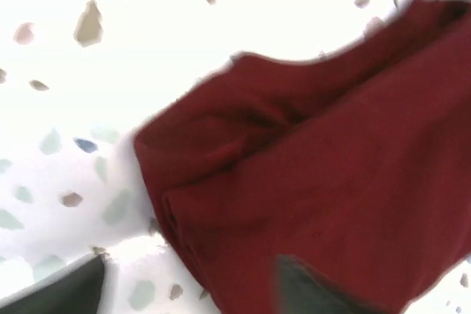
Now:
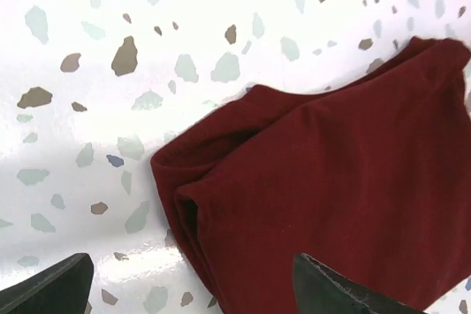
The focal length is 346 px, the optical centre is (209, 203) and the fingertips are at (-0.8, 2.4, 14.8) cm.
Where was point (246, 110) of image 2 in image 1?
[235, 84]
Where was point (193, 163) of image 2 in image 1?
[180, 148]
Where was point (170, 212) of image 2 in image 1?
[156, 203]
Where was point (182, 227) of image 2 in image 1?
[168, 223]
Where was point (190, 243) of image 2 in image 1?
[178, 240]
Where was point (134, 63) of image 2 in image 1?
[100, 31]
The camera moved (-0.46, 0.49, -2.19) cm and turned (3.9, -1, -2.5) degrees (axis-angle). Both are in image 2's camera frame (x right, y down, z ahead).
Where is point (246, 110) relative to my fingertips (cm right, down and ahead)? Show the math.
Same point in image 1: (235, 84)
Lens distortion: small
Corrected for the turn = (235, 84) rotated by (-3.9, 1, 2.5) degrees = (245, 111)
Shift in x = 245 - 246 = -1 px, too small to triangulate
Depth ≈ 22.9 cm
Right of the camera = (x - centre x) · depth / focal length = (246 - 209) · 22.9 / 346 = 2.4 cm
Down from the camera = (y - centre y) · depth / focal length = (110 - 203) · 22.9 / 346 = -6.2 cm
From the fingertips = (right, down, depth) - fingertips = (2.4, -6.2, 22.9) - (-0.8, 2.4, 14.8) = (3.2, -8.6, 8.1) cm
Is that point where the fingertips would close? no
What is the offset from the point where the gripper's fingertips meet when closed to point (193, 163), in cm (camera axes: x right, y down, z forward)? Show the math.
Same point in image 1: (180, 148)
Lens distortion: too large to triangulate
Depth ≈ 22.5 cm
Right of the camera = (x - centre x) · depth / focal length = (193 - 209) · 22.5 / 346 = -1.0 cm
Down from the camera = (y - centre y) · depth / focal length = (163 - 203) · 22.5 / 346 = -2.6 cm
From the fingertips = (right, down, depth) - fingertips = (-1.0, -2.6, 22.5) - (-0.8, 2.4, 14.8) = (-0.2, -5.0, 7.7) cm
Is that point where the fingertips would close? no
